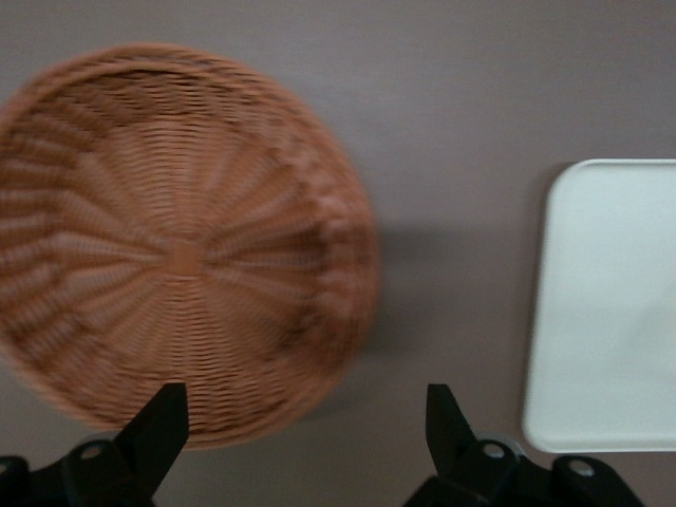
### What depth would a depth sensor at the camera report for the tray at x=613, y=318?
A. 8 centimetres
B. 4 centimetres
C. 36 centimetres
D. 17 centimetres
C. 36 centimetres

### Estimate depth: the basket at x=181, y=244.
A. 32 centimetres
B. 99 centimetres
C. 47 centimetres
D. 68 centimetres
A. 32 centimetres

### Say the depth of the spot at x=402, y=192.
A. 19 centimetres
B. 11 centimetres
C. 33 centimetres
C. 33 centimetres

### From this vantage point, how far off is the spot at x=183, y=61?
A. 38 centimetres
B. 80 centimetres
C. 26 centimetres
D. 55 centimetres
C. 26 centimetres

### What's the depth of the spot at x=374, y=286 in this frame?
A. 55 centimetres
B. 186 centimetres
C. 101 centimetres
D. 30 centimetres
D. 30 centimetres

